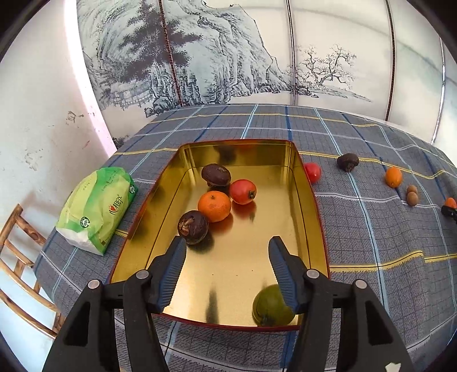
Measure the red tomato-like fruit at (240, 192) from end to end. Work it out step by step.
True span ≈ 3.2 cm
Edges: (229, 192), (256, 192)
Apparent span = 256 − 229 = 27 px
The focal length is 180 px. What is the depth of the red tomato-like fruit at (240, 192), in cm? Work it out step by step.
Depth = focal length × true span / apparent span = 180 × 3.2 / 27 = 21.3 cm
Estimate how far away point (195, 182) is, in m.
0.267
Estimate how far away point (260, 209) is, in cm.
21.5
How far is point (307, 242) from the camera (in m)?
0.168
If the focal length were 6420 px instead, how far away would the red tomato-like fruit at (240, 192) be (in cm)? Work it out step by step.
Depth = focal length × true span / apparent span = 6420 × 3.2 / 27 = 760.9 cm
